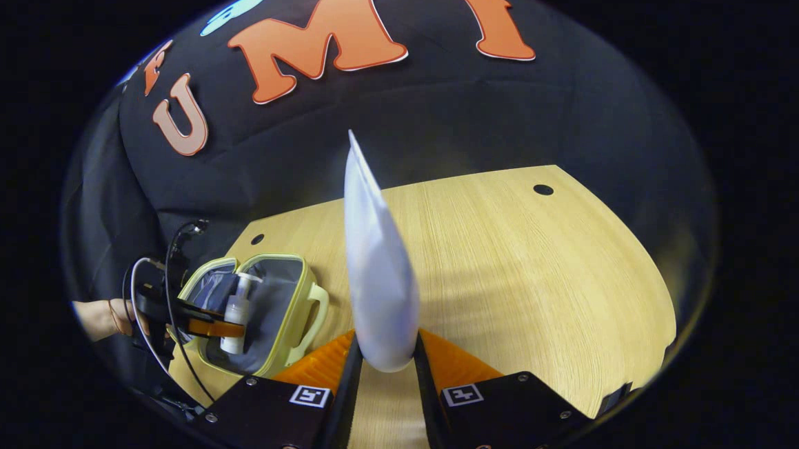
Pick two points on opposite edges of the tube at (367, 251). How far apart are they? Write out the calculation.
Physical size ≈ 3.0 cm
Edges: (345, 255), (405, 247)
Size in the image = sqrt((405 - 345)^2 + (255 - 247)^2) = 61 px
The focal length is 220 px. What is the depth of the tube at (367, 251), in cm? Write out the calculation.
Distance from the camera = focal length * physical size / size in the image = 220 * 3.0 / 61 = 10.8 cm
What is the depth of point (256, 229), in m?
0.666
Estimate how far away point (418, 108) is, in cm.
41.6
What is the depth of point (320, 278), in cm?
44.0
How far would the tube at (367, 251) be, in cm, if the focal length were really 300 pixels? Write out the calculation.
Distance from the camera = focal length * physical size / size in the image = 300 * 3.0 / 61 = 14.8 cm
